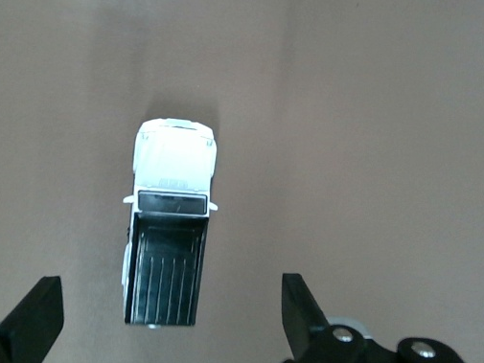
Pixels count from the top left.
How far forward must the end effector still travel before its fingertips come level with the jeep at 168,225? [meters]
Still 0.053 m.
